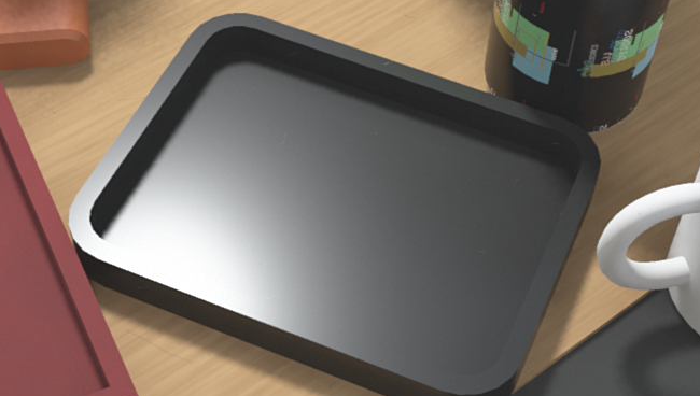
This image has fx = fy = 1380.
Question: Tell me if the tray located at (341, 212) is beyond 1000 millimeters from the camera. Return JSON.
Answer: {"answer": false}

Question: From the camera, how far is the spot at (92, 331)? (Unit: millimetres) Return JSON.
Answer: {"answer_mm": 479}

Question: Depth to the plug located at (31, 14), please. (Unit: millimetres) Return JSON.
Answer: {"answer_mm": 560}

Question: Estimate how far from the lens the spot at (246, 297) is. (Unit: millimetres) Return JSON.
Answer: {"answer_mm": 484}

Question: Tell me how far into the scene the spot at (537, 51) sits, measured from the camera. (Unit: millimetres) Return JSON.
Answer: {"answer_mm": 521}

